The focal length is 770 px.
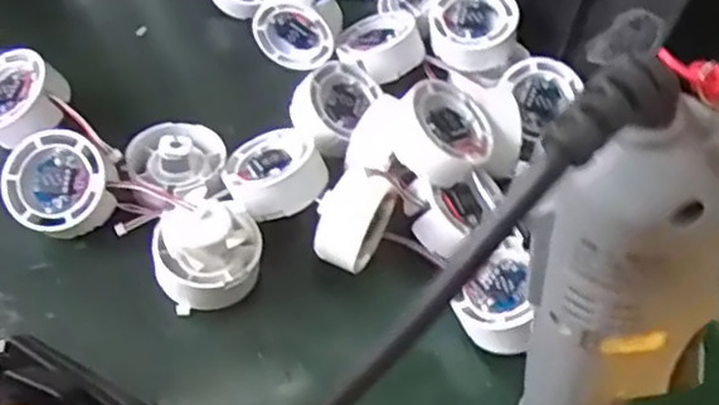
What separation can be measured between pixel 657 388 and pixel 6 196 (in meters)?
0.332

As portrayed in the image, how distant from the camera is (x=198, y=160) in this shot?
43.3 cm

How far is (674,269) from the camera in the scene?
0.154 meters

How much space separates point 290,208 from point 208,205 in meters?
0.047

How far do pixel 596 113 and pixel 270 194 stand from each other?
297mm

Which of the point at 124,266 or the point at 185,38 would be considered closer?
the point at 124,266

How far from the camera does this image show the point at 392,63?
0.483m

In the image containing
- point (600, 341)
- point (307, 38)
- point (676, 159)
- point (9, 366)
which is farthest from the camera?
point (307, 38)

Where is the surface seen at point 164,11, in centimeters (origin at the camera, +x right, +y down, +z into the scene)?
(-14.5, -14.1, 56.7)

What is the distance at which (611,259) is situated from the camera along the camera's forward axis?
15.8 cm

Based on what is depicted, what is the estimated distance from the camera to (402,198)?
1.347ft

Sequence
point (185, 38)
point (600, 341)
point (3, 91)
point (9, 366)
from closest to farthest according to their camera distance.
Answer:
point (600, 341) → point (9, 366) → point (3, 91) → point (185, 38)

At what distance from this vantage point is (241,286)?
1.264 ft

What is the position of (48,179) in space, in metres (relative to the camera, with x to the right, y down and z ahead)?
(-0.164, -0.012, 0.402)

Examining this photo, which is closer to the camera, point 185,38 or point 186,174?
point 186,174

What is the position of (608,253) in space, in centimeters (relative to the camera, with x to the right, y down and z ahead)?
(5.0, 1.0, 15.7)

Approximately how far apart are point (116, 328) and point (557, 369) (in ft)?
0.806

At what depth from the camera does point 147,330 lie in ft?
1.264

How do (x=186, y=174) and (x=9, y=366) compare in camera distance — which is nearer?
(x=9, y=366)

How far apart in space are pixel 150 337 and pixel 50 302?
0.054m

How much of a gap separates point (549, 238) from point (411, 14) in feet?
1.182

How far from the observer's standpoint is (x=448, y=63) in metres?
0.491

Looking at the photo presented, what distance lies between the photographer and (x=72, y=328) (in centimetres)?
38.2
